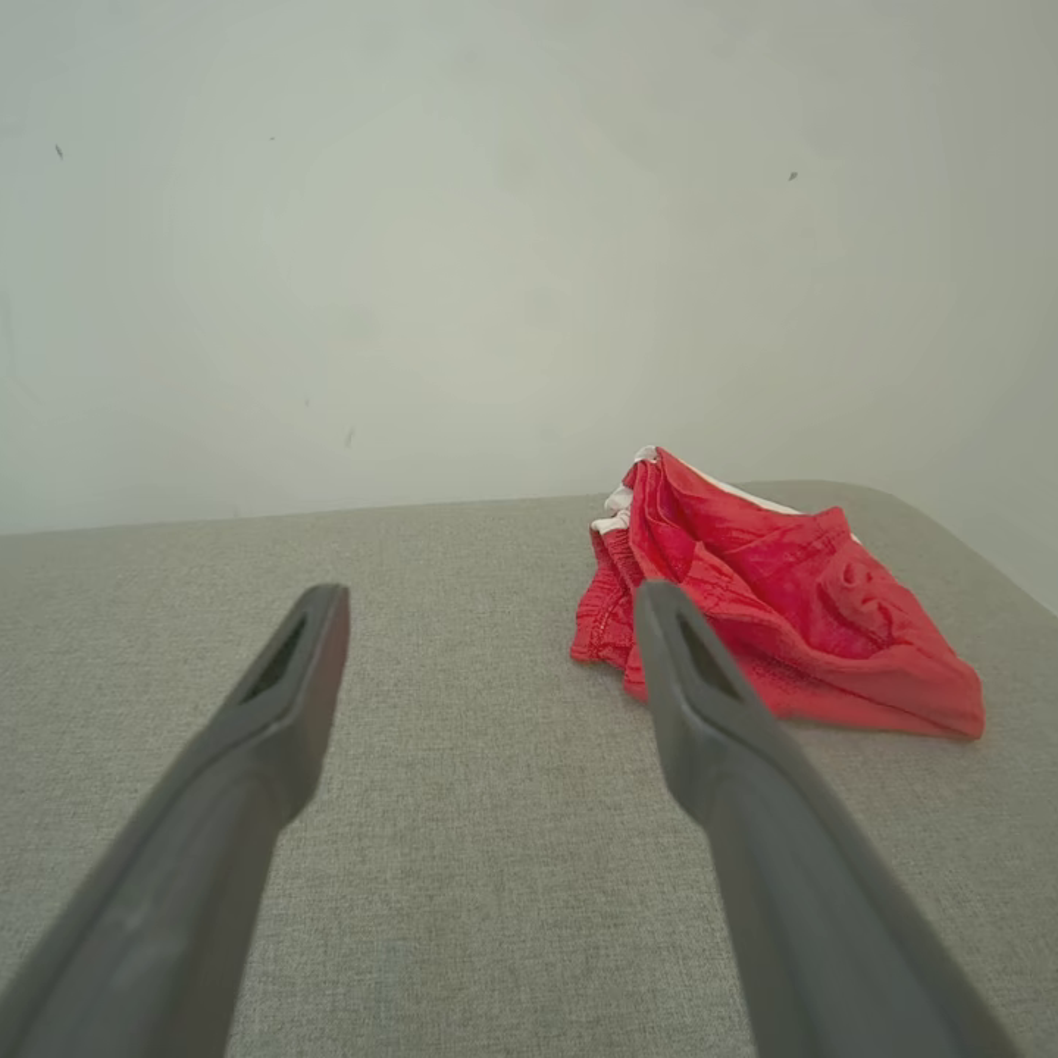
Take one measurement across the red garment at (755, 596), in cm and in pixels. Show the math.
True span ≈ 15.5 cm
Opposite edges: (596, 562), (942, 637)
Span in pixels = √((942 − 596)² + (637 − 562)²) = 354 px
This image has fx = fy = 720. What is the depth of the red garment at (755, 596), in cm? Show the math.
Distance from the camera = focal length × true span ÷ span in pixels = 720 × 15.5 ÷ 354 = 31.5 cm
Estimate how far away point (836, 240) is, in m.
0.581
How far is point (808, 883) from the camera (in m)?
0.065
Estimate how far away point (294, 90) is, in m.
0.507
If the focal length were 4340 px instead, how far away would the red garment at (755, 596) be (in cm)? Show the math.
Distance from the camera = focal length × true span ÷ span in pixels = 4340 × 15.5 ÷ 354 = 190.0 cm
